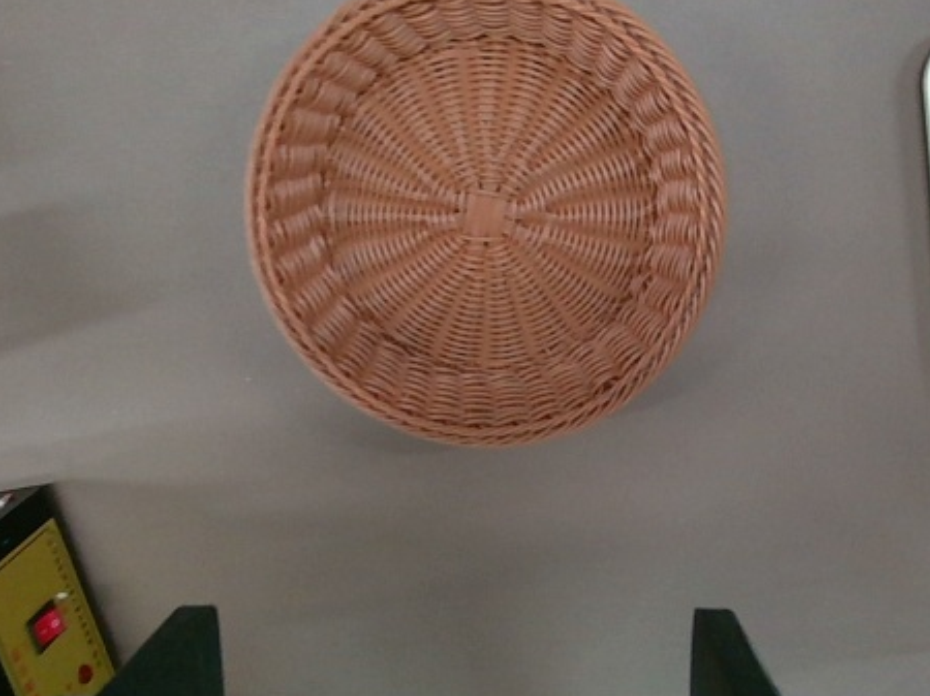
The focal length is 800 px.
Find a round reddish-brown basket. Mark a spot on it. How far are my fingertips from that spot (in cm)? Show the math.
Where the fingertips would meet: pixel (462, 620), depth: about 16.3 cm
Round reddish-brown basket: pixel (486, 193), depth: about 52.3 cm
Ahead = object depth - fingertip depth = 52.3 - 16.3 = 36.0 cm
Right of the fingertips: about -1.1 cm
Down from the fingertips: about -16.4 cm
Straight-line distance = sqrt(ahead^2 + right^2 + down^2) = sqrt(36.0^2 + (-1.1)^2 + (-16.4)^2) = 39.6 cm
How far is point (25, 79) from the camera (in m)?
0.517
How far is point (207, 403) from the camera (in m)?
0.582
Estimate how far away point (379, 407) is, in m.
0.522
